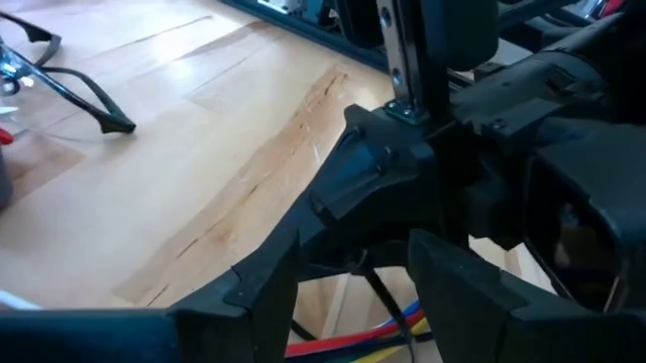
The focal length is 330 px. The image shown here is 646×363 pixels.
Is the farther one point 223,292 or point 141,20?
point 141,20

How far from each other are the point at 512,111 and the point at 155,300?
18.8 cm

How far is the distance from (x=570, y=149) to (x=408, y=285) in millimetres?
145

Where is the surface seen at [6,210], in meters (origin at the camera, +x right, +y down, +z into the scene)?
(-0.174, 0.014, 0.177)

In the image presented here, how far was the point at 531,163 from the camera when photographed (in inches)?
4.54

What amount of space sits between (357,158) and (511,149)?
0.194 feet

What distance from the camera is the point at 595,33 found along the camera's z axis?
138mm

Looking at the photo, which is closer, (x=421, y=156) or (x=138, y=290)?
(x=421, y=156)

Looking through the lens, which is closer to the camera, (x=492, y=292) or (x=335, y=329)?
(x=492, y=292)

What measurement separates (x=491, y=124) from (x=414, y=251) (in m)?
0.06

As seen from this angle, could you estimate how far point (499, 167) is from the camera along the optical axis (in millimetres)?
129

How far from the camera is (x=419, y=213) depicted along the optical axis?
0.446 ft

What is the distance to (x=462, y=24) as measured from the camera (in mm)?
106

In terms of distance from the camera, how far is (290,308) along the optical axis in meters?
0.09

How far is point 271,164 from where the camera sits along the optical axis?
268 mm

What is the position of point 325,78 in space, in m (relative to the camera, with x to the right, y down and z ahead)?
(0.000, -0.134, 0.411)

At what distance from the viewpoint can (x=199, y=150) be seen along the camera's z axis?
0.25m
